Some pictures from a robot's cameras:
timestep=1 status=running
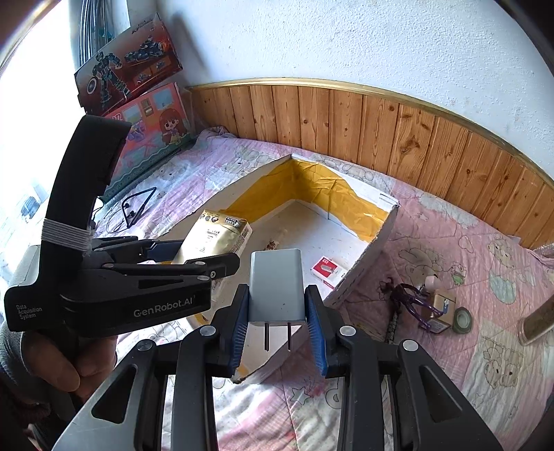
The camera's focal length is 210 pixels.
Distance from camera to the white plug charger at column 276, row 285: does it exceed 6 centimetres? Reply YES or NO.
YES.

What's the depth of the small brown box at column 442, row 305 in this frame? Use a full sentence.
From the viewpoint of this photo, the small brown box at column 442, row 305 is 23.0 centimetres away.

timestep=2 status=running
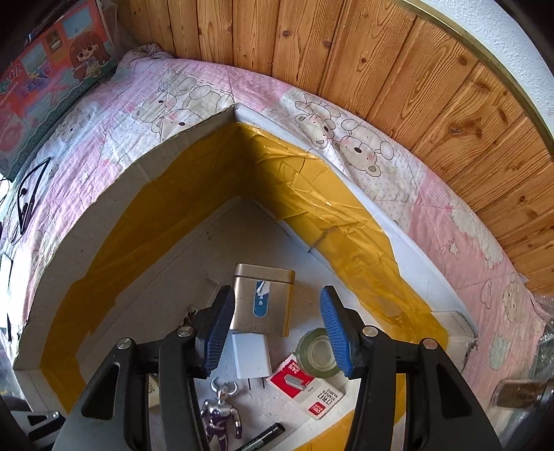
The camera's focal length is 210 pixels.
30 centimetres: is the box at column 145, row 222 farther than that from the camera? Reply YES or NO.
NO.

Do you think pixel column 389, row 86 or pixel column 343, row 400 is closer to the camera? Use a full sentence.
Between pixel column 389, row 86 and pixel column 343, row 400, the one closer to the camera is pixel column 343, row 400.

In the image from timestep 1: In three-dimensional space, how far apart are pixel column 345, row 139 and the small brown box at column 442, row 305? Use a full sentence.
As the crow flies, pixel column 345, row 139 to the small brown box at column 442, row 305 is 46.5 centimetres.

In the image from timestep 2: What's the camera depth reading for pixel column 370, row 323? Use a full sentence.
Pixel column 370, row 323 appears at a camera distance of 18.8 centimetres.

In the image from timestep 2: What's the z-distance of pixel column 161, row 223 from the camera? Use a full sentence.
The camera sees pixel column 161, row 223 at a depth of 14.8 centimetres.

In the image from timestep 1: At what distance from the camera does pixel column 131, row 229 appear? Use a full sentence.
The camera sees pixel column 131, row 229 at a depth of 46.8 centimetres.

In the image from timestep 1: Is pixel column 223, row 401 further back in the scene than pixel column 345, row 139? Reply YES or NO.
NO.

